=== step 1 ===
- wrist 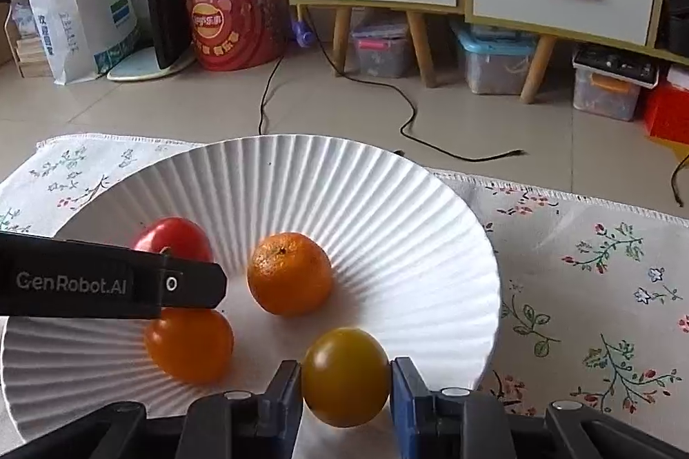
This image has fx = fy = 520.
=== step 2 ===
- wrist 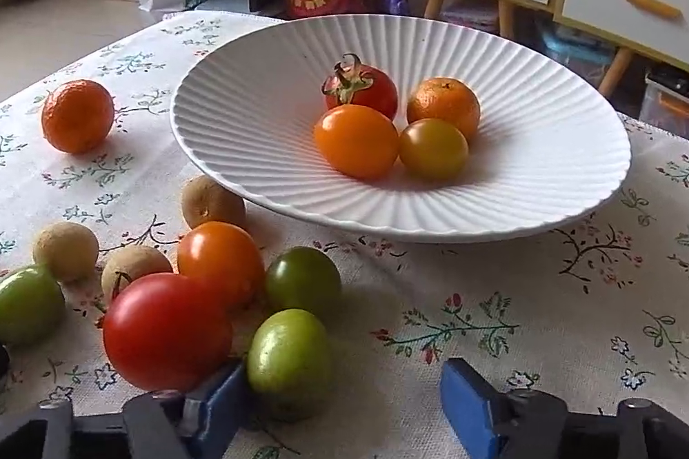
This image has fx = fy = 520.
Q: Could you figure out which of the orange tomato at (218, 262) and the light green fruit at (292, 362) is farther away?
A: The orange tomato
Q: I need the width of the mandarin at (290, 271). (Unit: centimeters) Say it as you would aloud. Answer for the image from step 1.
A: Four centimetres
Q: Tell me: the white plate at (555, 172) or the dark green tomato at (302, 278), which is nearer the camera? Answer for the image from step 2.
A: The dark green tomato
